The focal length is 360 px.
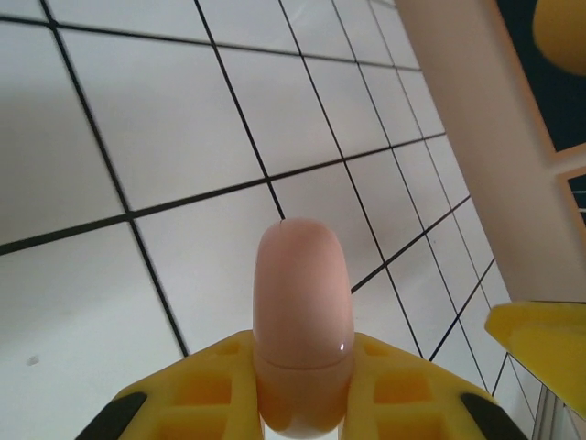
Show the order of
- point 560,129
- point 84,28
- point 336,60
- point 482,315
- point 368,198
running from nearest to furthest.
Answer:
point 84,28
point 368,198
point 336,60
point 482,315
point 560,129

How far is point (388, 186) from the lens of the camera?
0.367 m

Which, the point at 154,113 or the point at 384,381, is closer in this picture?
the point at 384,381

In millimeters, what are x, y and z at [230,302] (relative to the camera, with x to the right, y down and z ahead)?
(-34, 45, 202)

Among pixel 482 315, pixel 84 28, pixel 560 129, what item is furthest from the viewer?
pixel 560 129

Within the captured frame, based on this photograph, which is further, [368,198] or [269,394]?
[368,198]

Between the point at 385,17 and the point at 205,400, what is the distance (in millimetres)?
549

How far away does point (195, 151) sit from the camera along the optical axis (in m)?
0.214

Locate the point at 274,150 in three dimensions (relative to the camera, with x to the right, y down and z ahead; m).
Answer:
(-0.012, -0.051, 0.262)

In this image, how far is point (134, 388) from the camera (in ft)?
0.212

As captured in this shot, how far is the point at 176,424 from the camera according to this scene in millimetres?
57

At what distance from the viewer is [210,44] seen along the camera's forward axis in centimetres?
24.7

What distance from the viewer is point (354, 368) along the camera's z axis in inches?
2.78

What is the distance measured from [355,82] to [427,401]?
1.203 ft

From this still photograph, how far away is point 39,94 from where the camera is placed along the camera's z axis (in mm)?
162

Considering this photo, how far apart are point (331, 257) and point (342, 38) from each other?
376 millimetres

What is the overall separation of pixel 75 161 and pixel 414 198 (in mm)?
333

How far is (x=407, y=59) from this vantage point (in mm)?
512

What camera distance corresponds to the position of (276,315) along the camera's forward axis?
6.8cm

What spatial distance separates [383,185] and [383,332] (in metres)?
0.143

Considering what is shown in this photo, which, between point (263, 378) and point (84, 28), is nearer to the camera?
point (263, 378)

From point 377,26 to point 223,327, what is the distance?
437 mm

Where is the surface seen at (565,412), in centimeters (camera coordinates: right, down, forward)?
(43.7, 30.4, 57.3)
